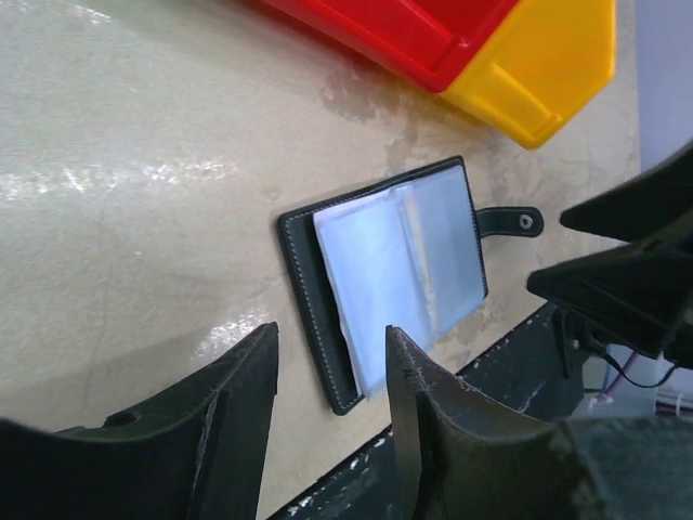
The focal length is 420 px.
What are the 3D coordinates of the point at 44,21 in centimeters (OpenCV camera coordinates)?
(-9.6, -7.6, 13.0)

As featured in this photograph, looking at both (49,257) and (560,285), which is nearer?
(49,257)

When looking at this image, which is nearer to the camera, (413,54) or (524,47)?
(413,54)

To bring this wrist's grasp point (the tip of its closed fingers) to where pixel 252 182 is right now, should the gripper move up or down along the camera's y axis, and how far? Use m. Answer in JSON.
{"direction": "up", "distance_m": 0.059}

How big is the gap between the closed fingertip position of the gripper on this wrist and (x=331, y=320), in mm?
54

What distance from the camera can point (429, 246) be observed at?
250 mm

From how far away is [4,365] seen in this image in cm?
12.5

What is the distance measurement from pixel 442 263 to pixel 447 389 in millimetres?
175

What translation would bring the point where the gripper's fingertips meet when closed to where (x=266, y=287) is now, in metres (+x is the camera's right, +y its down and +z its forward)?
(-0.030, -0.014, 0.039)

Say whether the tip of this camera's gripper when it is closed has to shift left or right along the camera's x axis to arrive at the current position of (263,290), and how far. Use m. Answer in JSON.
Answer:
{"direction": "left", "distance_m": 0.031}

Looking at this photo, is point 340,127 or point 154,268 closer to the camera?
point 154,268

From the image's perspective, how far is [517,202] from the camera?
1.143 ft

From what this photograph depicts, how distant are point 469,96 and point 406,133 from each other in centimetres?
4.0

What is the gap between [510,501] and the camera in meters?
0.044

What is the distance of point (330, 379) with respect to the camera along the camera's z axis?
20.3cm

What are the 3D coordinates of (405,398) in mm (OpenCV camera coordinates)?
(12, 30, 94)

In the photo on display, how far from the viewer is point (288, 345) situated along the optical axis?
0.195 meters

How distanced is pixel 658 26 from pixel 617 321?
0.564m

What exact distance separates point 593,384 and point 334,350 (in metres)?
0.391

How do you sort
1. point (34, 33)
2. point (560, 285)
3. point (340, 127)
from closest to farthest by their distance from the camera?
point (34, 33)
point (340, 127)
point (560, 285)

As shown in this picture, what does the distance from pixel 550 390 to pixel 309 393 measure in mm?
281

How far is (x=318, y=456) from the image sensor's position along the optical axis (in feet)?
0.685

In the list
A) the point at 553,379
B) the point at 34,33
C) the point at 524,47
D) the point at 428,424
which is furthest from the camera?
the point at 553,379

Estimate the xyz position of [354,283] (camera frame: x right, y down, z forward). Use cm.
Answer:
(0.1, 1.0, 20.8)

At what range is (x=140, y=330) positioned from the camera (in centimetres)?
15.1

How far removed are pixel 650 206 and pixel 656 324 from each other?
102 mm

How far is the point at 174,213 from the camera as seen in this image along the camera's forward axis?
0.159 m
